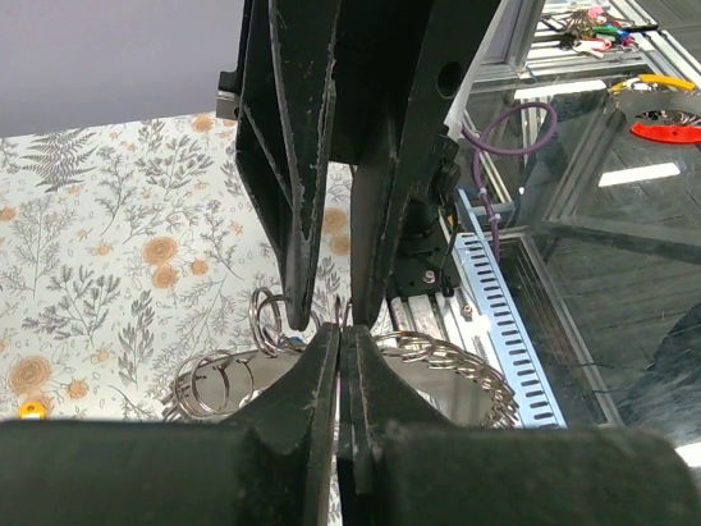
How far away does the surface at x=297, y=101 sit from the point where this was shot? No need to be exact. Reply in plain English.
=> From the lens, the surface at x=297, y=101 is about 0.14 m away.
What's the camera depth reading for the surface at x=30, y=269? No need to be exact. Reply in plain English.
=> Relative to the camera, the surface at x=30, y=269 sits at a depth of 0.56 m.
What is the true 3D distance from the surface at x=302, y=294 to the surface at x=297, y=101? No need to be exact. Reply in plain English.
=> From the surface at x=302, y=294 to the surface at x=297, y=101 it is 0.05 m.
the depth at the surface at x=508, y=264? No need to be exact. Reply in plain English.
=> The depth of the surface at x=508, y=264 is 0.57 m.
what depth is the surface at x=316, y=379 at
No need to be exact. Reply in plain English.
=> From where the picture was taken, the surface at x=316, y=379 is about 0.10 m away.
